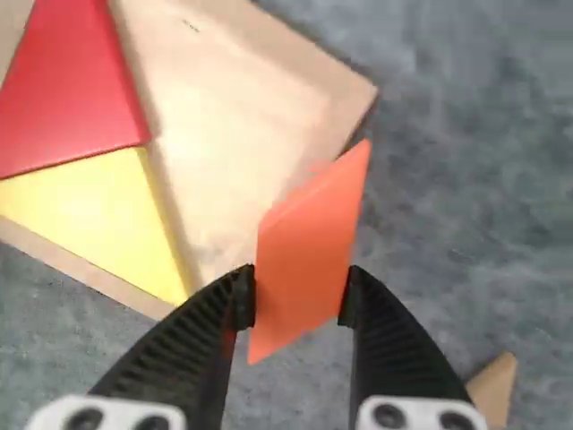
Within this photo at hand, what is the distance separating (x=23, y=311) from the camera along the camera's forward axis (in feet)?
0.58

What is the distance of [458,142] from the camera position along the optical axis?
0.517 feet

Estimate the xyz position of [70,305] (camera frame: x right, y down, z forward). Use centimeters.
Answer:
(-9.2, 4.1, 17.7)

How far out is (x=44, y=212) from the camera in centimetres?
15.7

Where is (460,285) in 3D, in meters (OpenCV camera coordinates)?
(0.076, 0.032, 0.173)

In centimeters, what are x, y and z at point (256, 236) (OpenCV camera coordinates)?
(-1.1, 1.0, 16.6)

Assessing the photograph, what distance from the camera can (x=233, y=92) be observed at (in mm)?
152

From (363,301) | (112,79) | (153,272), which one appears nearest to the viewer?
(363,301)

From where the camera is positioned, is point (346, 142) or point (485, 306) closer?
point (346, 142)

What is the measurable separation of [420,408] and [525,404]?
154 millimetres

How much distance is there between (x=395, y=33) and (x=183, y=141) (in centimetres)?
8.8

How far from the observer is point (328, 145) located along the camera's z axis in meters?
0.15

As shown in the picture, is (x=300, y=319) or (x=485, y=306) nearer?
(x=300, y=319)

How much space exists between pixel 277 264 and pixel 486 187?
9.7cm

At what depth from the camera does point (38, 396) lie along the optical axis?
0.622 ft

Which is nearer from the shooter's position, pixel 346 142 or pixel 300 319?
pixel 300 319

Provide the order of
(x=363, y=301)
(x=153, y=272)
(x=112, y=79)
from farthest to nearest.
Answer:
1. (x=153, y=272)
2. (x=112, y=79)
3. (x=363, y=301)

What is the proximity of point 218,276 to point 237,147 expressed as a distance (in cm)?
5.5

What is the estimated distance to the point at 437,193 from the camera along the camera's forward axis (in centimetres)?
16.3

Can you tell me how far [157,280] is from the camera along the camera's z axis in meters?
0.17

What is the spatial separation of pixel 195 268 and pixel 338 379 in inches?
3.26

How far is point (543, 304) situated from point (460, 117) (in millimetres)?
90

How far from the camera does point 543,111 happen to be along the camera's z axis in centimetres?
15.4
